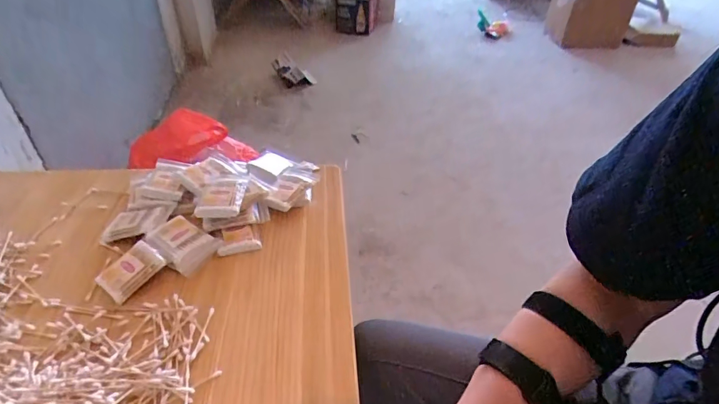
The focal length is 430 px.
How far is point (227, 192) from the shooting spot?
654 mm

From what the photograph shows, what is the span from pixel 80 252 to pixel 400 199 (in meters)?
1.308

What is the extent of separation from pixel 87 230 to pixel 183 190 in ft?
0.516

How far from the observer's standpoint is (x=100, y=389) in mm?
437

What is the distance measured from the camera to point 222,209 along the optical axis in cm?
62.6

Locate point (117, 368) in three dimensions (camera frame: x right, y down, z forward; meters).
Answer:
(-0.263, 0.181, 0.464)

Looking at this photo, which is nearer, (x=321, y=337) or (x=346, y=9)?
(x=321, y=337)

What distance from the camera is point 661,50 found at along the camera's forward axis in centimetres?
226.1

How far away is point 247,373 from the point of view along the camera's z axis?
49.6cm

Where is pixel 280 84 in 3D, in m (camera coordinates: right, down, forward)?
(-0.391, -0.579, 2.113)

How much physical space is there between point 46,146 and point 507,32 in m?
2.540

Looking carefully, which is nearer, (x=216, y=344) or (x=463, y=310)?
(x=216, y=344)

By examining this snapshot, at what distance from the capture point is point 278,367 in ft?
1.671

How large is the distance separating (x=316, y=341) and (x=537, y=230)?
1615 millimetres

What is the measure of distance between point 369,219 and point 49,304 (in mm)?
1178

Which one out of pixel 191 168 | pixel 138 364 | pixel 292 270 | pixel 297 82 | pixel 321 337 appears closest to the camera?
pixel 138 364

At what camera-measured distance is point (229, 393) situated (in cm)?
47.2

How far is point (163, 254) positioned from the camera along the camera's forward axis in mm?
587

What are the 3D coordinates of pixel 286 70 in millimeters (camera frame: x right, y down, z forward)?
(-355, -642, 2084)

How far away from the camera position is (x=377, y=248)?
156.8 centimetres

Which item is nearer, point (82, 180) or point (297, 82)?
point (82, 180)

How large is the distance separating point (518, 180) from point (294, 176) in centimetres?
161.6

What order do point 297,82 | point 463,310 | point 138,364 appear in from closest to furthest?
point 138,364, point 463,310, point 297,82
